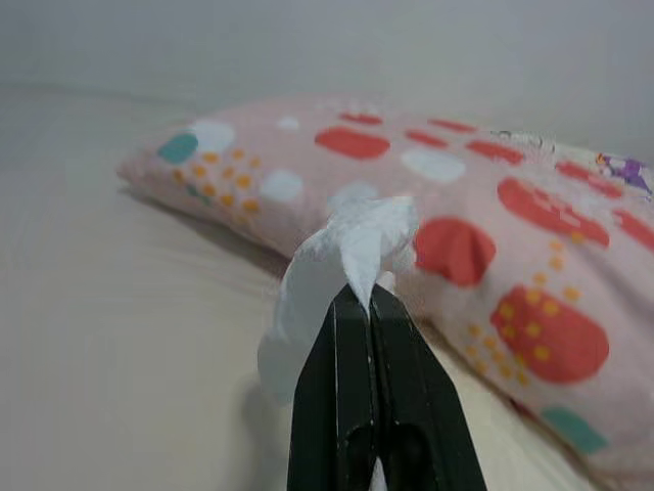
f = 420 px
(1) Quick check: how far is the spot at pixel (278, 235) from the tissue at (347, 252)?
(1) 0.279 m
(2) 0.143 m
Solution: 1
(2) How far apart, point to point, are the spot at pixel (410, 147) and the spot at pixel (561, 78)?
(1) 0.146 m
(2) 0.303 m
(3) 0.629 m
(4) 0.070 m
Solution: 3
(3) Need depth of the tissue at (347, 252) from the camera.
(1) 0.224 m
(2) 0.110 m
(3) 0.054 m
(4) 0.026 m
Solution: 2
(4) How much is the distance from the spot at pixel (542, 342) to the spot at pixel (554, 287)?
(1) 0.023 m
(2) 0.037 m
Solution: 2
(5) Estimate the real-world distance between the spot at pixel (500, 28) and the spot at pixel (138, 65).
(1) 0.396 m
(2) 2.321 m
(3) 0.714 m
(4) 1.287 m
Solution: 3
